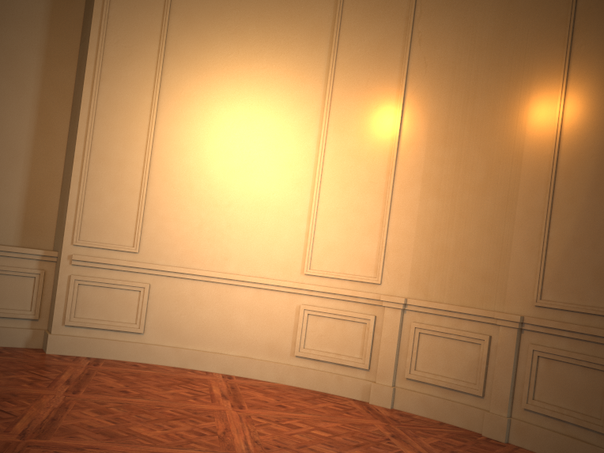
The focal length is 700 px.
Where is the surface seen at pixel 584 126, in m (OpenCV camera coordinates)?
(1.89, -0.67, 4.73)

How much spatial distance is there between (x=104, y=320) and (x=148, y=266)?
62 centimetres

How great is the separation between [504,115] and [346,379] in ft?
7.99

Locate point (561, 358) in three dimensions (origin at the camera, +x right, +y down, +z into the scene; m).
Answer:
(1.71, 0.87, 4.59)

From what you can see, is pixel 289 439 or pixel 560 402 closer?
pixel 289 439

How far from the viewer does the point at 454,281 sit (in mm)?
5378

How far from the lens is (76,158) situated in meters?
6.18

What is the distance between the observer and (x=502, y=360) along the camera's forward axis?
494 centimetres

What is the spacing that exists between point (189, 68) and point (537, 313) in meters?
3.67

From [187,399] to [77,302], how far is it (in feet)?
5.90

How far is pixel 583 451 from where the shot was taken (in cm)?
432

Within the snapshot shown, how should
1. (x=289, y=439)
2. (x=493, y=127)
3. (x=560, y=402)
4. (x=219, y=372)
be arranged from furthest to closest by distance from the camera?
(x=219, y=372) → (x=493, y=127) → (x=560, y=402) → (x=289, y=439)

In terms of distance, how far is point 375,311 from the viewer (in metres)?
5.77

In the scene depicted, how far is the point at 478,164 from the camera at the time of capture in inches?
211

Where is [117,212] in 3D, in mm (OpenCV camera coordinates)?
(-1648, -126, 6250)

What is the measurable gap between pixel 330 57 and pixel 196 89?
4.07ft

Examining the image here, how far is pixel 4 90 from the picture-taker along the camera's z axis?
6397mm

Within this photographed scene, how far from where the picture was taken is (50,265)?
6331mm

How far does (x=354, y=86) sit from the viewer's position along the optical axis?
6073 mm

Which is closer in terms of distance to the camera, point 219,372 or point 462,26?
point 462,26

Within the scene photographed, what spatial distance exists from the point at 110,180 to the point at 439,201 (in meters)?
2.88

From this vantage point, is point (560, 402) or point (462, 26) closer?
point (560, 402)

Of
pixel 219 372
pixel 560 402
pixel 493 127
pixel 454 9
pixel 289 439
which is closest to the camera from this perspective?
pixel 289 439
